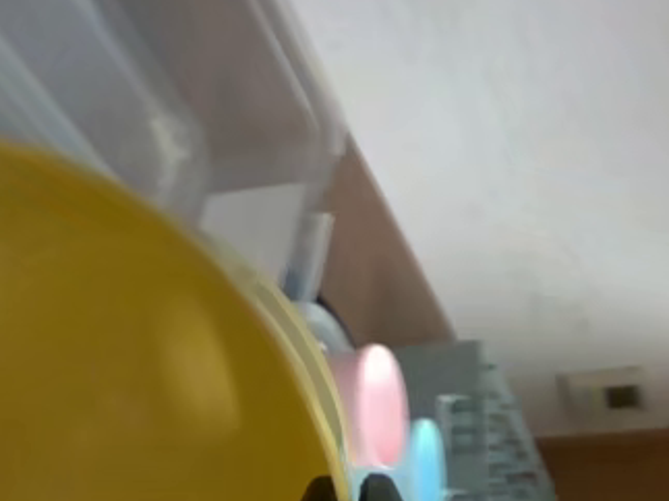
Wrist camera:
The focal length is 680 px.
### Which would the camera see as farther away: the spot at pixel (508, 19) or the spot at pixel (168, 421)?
The spot at pixel (508, 19)

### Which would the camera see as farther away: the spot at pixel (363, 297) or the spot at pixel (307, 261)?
The spot at pixel (363, 297)

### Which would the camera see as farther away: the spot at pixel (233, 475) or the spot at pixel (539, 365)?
The spot at pixel (539, 365)

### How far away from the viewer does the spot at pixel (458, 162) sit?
74.5 centimeters

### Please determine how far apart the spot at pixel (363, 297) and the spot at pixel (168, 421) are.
55.2 centimeters

